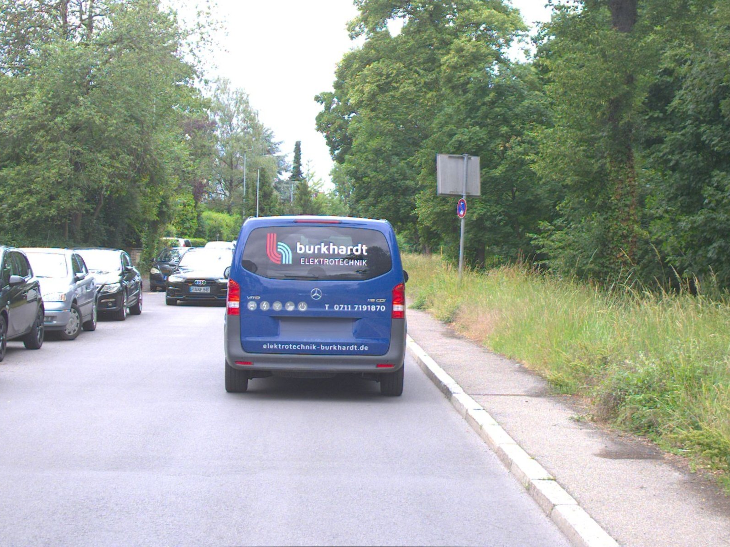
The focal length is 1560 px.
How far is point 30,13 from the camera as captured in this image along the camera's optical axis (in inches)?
2028

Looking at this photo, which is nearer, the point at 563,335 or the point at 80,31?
the point at 563,335

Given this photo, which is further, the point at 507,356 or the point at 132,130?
the point at 132,130

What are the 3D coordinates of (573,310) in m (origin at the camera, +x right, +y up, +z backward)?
(2.81, -0.49, -21.10)

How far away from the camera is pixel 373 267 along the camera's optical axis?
15125 mm

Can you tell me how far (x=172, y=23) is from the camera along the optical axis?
51.6 metres

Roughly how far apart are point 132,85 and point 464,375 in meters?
33.7

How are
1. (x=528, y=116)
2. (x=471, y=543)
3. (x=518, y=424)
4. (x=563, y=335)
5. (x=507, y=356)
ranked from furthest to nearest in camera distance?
(x=528, y=116) > (x=507, y=356) > (x=563, y=335) > (x=518, y=424) > (x=471, y=543)

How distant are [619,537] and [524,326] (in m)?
14.7

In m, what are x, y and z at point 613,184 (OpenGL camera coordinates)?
(4.53, 1.61, -28.58)

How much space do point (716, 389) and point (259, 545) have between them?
525 cm

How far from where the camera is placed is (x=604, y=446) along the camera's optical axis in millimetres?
12123

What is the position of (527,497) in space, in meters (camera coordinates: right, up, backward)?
(1.03, -1.41, -9.93)

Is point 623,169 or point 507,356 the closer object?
point 507,356

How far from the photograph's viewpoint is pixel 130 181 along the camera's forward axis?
50.2m

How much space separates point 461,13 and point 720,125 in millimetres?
21184

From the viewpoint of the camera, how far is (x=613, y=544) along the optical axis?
785 centimetres

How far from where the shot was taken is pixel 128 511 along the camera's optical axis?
29.3 feet

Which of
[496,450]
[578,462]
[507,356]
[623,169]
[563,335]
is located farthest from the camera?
[623,169]

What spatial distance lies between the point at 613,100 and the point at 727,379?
50.0 feet

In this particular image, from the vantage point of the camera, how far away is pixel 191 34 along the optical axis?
178ft

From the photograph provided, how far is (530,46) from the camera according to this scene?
58.3m

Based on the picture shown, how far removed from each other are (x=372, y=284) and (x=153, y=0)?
123 feet
